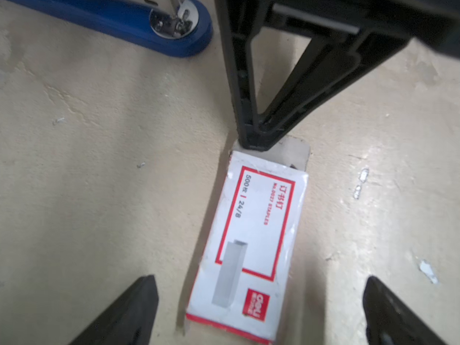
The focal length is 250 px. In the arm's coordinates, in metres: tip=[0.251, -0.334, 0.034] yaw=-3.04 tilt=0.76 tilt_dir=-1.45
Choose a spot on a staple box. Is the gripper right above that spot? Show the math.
Staple box: at (250, 242)
Going straight down, the gripper lands at: (255, 285)
Offset right in the picture ≈ -0.002 m
Offset up in the picture ≈ 0.017 m
Picture right, in the arm's axes = (cos(yaw), sin(yaw)) = (cos(-3.04), sin(-3.04)) = (-0.995, -0.101)
Picture up, in the arm's axes = (-sin(yaw), cos(yaw)) = (0.101, -0.995)
Move = offset right · picture right + offset up · picture up = -0.002 · (-0.995, -0.101) + 0.017 · (0.101, -0.995) = (0.004, -0.017) m
Goal = tip + move = (0.251, -0.334) + (0.004, -0.017) = (0.255, -0.351) m
Length of the move = √(0.004² + (-0.017)²) = 0.017 m
Lined up (within 0.02 m)? 0.017 < 0.02, so yes
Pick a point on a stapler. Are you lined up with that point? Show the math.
Stapler: at (132, 21)
Going straight down, the gripper lands at: (255, 285)
Offset right in the picture ≈ -0.071 m
Offset up in the picture ≈ 0.131 m
Picture right, in the arm's axes = (cos(yaw), sin(yaw)) = (cos(-3.04), sin(-3.04)) = (-0.995, -0.101)
Picture up, in the arm's axes = (-sin(yaw), cos(yaw)) = (0.101, -0.995)
Move = offset right · picture right + offset up · picture up = -0.071 · (-0.995, -0.101) + 0.131 · (0.101, -0.995) = (0.084, -0.123) m
Goal = tip + move = (0.251, -0.334) + (0.084, -0.123) = (0.335, -0.457) m
Length of the move = √(0.084² + (-0.123)²) = 0.149 m
Lined up (within 0.02 m)? 0.149 ≥ 0.02, so no
